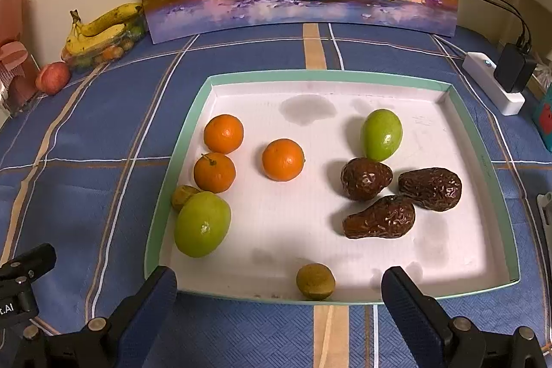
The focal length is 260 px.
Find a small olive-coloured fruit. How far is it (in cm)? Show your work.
Pixel: (315, 279)
Opposite edges: (300, 291), (330, 271)
Apparent span = √((330 − 300)² + (291 − 271)²) = 36 px
Real span ≈ 2.4 cm
Distance = focal length × real span ÷ apparent span = 260 × 2.4 ÷ 36 = 17.3 cm
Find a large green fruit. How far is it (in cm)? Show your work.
Pixel: (203, 223)
Opposite edges: (184, 253), (218, 196)
Apparent span = √((218 − 184)² + (253 − 196)²) = 66 px
Real span ≈ 4.8 cm
Distance = focal length × real span ÷ apparent span = 260 × 4.8 ÷ 66 = 18.9 cm
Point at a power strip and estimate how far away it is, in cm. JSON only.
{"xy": [477, 64], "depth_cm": 27.3}
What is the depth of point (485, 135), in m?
0.233
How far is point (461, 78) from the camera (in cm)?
29.0
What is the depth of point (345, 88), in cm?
27.1
